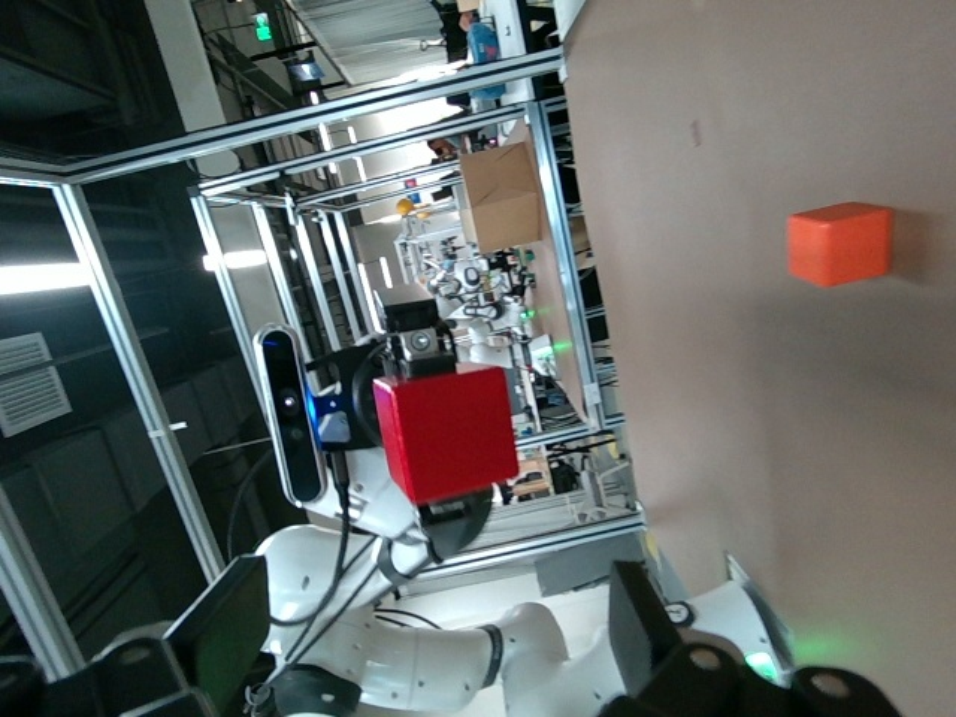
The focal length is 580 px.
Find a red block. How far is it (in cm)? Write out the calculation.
Position in the image: (445, 421)
Opposite edges: (384, 444), (509, 423)
Apparent size = sqrt((509 - 384)**2 + (444 - 423)**2) = 127 px
True size ~ 6.3 cm
Depth = focal length * true size / apparent size = 580 * 6.3 / 127 = 28.8 cm
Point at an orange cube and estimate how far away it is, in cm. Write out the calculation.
Position in the image: (838, 245)
Opposite edges: (840, 205), (840, 283)
Apparent size = 283 - 205 = 78 px
True size ~ 5.9 cm
Depth = focal length * true size / apparent size = 580 * 5.9 / 78 = 43.9 cm
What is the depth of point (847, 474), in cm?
53.5
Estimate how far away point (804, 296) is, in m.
0.539
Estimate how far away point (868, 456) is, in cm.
49.8
